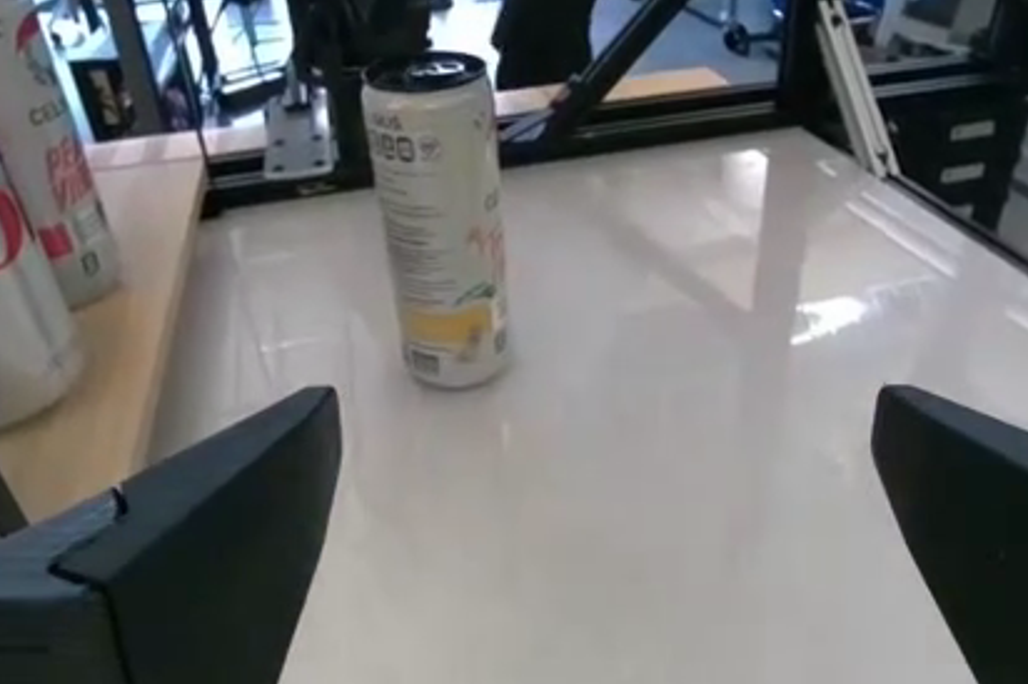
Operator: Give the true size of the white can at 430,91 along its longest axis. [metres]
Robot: 0.17 metres
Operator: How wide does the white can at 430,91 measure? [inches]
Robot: 2 inches
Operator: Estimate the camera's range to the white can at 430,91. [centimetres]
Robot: 34 centimetres
